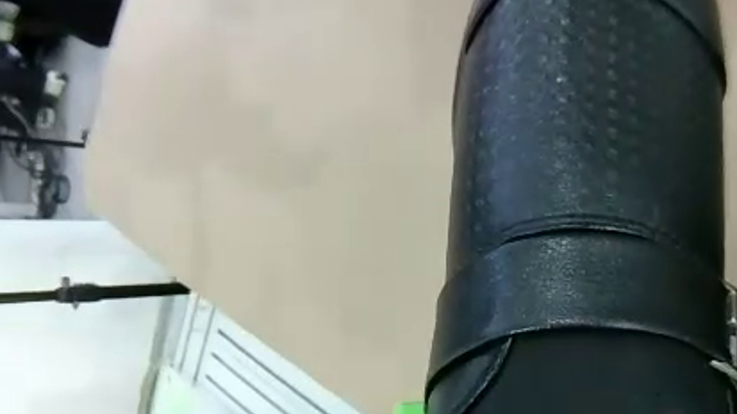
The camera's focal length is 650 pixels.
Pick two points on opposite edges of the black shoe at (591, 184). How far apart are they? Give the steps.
True size: about 6.3 cm
Endpoints: (455, 172), (723, 196)
Size in pixels = sqrt((723 - 455)^2 + (196 - 172)^2) = 269 px
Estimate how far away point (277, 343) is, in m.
0.46
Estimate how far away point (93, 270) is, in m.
1.69
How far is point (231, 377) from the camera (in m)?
0.69
